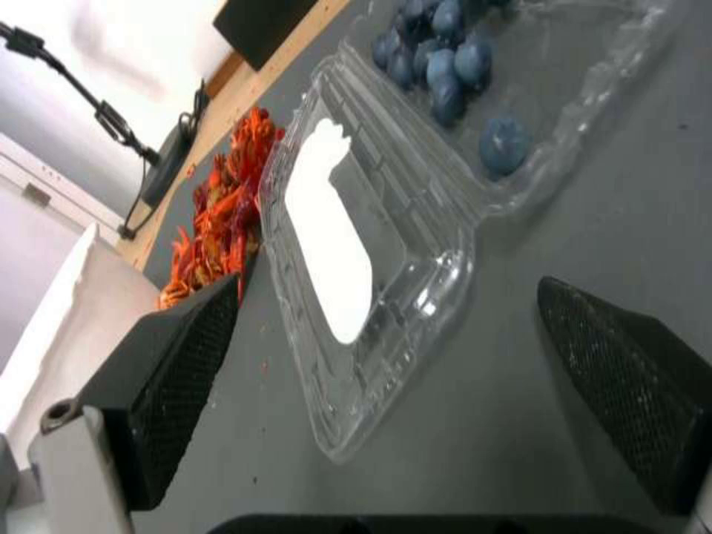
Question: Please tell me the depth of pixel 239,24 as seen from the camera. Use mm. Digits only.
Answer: 504

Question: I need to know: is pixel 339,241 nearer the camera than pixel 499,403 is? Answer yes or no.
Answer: no

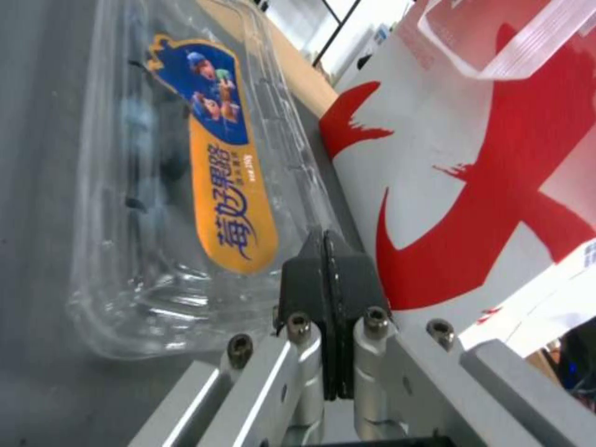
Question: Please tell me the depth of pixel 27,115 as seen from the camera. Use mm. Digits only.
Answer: 117

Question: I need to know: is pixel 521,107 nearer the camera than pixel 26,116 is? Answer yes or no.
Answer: no

